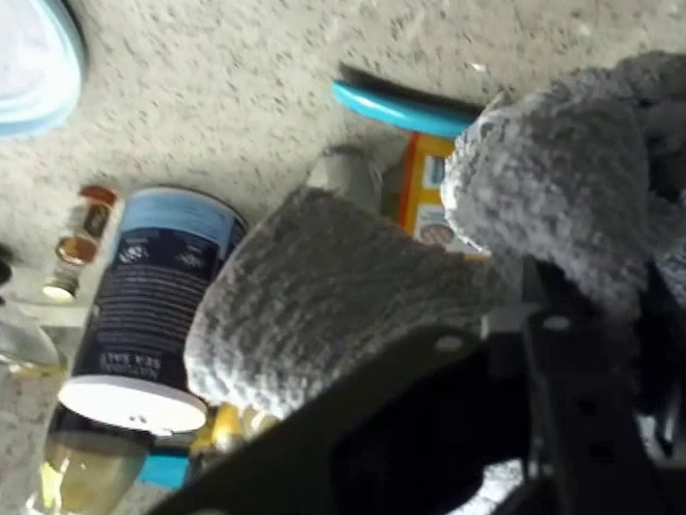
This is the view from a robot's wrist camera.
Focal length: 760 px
In this picture, how far from the camera is the point at (x=311, y=312), in inches? Tell me briefly.
Answer:
Depth: 6.7 in.
Does the point at (x=160, y=399) appear deeper in the image than the towel at pixel (x=558, y=172)? (Y/N)
Answer:
Y.
How far away does the point at (x=24, y=213) sit from the point where this was shot, in inches? Tell me briefly.
Answer:
Close to 23.8 in.
